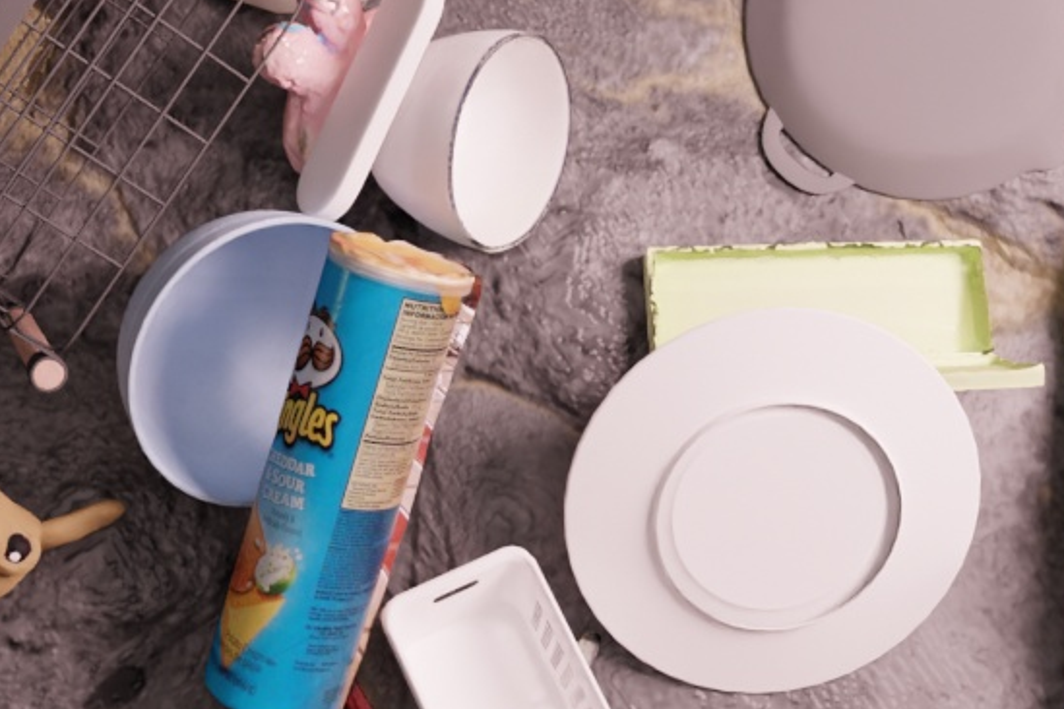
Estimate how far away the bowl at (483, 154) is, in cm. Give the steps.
Endpoints: (529, 32), (437, 234)
Real size ≈ 11.6 cm
Size in the image = sqrt((529 - 437)^2 + (234 - 32)^2) = 222 px
Focal length ≈ 1780 px
Depth = focal length * real size / size in the image = 1780 * 11.6 / 222 = 93.0 cm
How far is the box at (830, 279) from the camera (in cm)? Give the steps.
Endpoints: (645, 321), (989, 316)
Real size ≈ 18.0 cm
Size in the image = sqrt((989 - 645)^2 + (321 - 316)^2) = 344 px
Depth = focal length * real size / size in the image = 1780 * 18.0 / 344 = 93.1 cm
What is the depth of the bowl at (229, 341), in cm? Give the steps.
Endpoints: (283, 210), (192, 497)
Real size ≈ 15.1 cm
Size in the image = sqrt((283 - 192)^2 + (497 - 210)^2) = 301 px
Depth = focal length * real size / size in the image = 1780 * 15.1 / 301 = 89.3 cm
